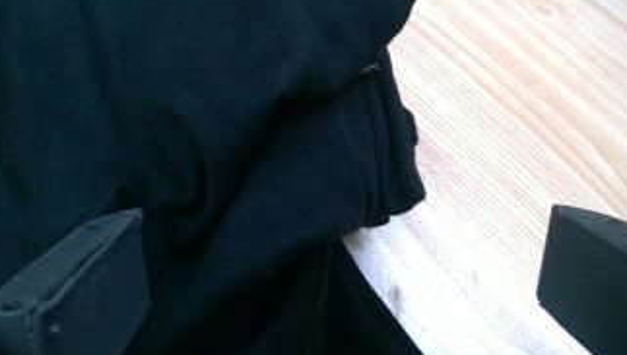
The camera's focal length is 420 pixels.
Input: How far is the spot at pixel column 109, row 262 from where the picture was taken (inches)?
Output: I'd estimate 2.8 inches.
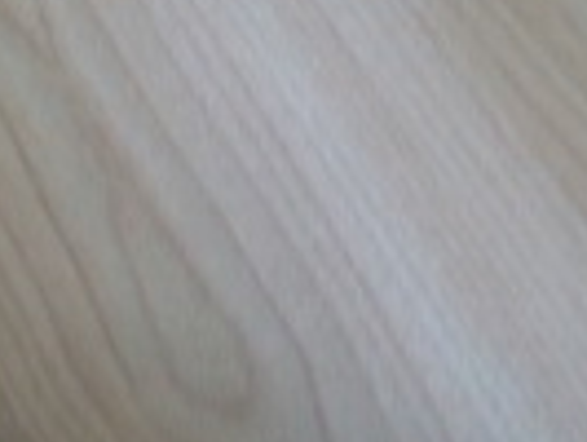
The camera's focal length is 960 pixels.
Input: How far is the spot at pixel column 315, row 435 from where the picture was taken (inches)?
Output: I'd estimate 4.4 inches.
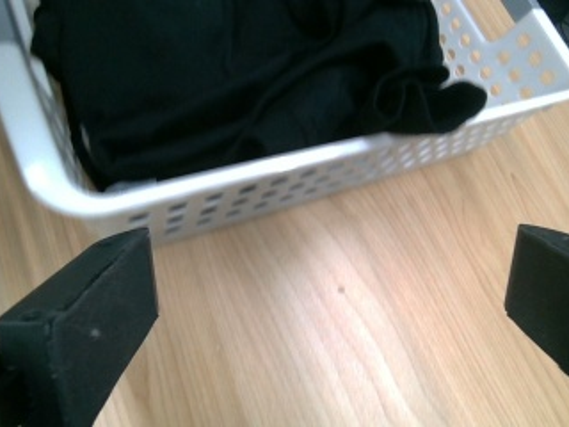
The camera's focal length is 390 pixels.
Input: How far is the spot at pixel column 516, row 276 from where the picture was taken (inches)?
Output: I'd estimate 3.5 inches.
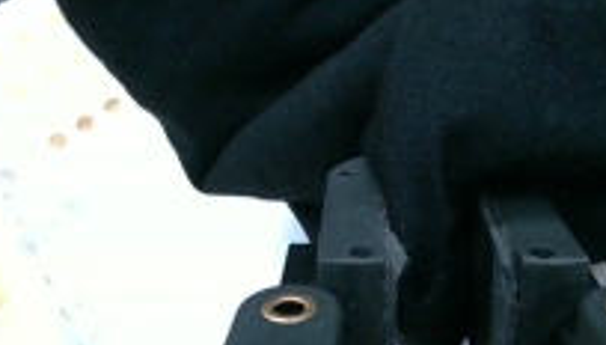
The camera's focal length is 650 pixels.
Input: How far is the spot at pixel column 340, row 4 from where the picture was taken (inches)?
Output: I'd estimate 5.8 inches.
